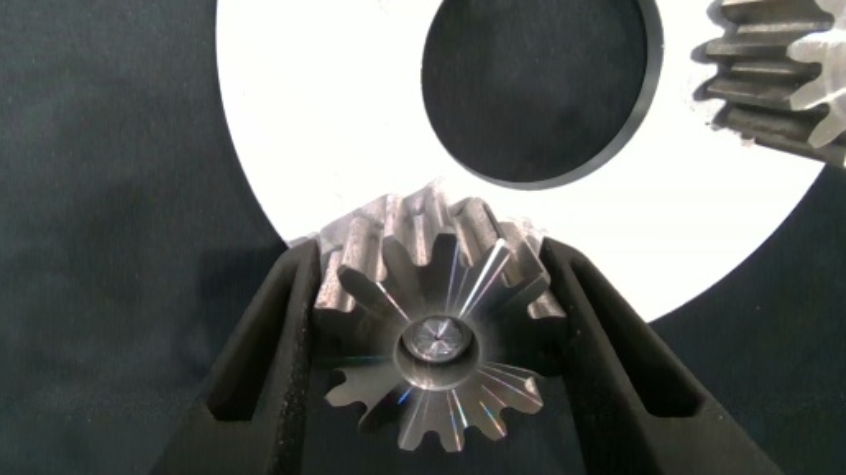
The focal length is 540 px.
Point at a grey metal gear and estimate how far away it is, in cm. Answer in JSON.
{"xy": [434, 308], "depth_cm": 9.9}
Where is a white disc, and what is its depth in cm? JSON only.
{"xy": [669, 214], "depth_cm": 12.4}
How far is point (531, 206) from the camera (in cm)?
12.4
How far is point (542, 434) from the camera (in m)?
0.157
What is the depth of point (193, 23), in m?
0.116
